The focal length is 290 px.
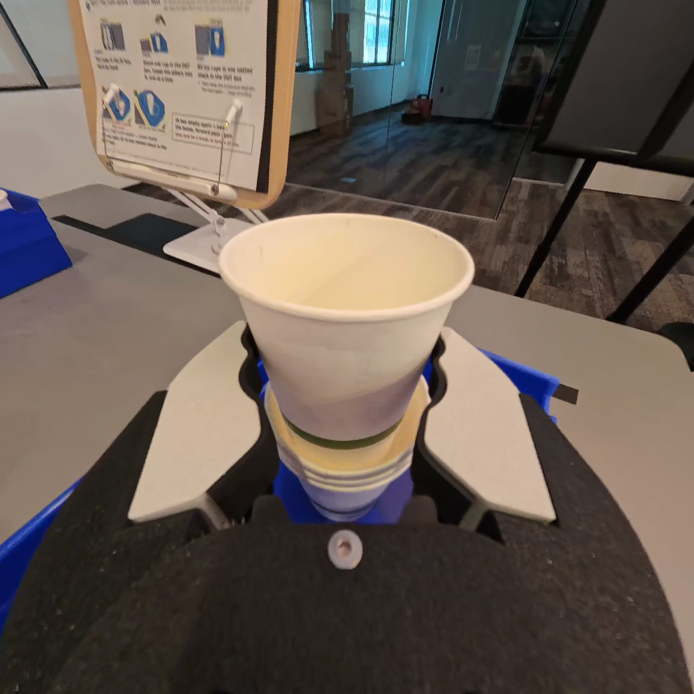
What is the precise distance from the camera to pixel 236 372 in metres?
0.092

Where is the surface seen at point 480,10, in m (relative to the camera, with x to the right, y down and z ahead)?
(1.907, -4.801, 4.157)

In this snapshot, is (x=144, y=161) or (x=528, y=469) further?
(x=144, y=161)

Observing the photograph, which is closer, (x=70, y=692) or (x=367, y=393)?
(x=70, y=692)

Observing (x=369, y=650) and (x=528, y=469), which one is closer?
(x=369, y=650)

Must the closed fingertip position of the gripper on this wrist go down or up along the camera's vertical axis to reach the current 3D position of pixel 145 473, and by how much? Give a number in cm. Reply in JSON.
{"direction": "down", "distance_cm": 3.7}

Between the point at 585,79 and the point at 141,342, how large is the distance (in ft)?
3.040

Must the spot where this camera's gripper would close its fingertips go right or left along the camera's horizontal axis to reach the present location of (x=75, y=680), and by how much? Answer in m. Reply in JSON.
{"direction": "left", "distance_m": 0.033}

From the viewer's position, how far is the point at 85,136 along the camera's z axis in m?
2.362

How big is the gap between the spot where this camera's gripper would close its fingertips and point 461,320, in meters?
0.307

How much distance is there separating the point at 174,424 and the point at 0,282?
1.845ft

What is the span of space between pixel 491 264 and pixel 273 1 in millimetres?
1944

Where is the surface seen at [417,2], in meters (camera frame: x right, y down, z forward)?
(1.158, -5.642, 4.772)

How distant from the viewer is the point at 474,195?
2.842 m

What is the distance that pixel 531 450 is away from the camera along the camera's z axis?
0.071 m

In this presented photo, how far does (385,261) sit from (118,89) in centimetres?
48.6

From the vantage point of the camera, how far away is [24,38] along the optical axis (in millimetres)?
1971

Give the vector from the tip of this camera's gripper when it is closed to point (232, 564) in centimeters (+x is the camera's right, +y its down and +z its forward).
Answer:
(-1.8, 4.5, -9.6)

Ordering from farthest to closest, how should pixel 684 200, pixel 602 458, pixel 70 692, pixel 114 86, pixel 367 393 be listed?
pixel 684 200, pixel 114 86, pixel 602 458, pixel 367 393, pixel 70 692

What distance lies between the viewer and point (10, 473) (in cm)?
25.1

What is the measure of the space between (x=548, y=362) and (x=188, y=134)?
1.685ft

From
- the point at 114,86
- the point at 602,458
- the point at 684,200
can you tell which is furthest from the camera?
the point at 684,200

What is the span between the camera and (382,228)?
133mm

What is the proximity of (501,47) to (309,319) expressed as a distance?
646.9cm

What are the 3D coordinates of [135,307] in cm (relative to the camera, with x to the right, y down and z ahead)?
(-29.8, -5.6, 41.0)

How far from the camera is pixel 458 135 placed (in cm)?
486.9

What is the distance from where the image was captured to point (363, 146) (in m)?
4.231
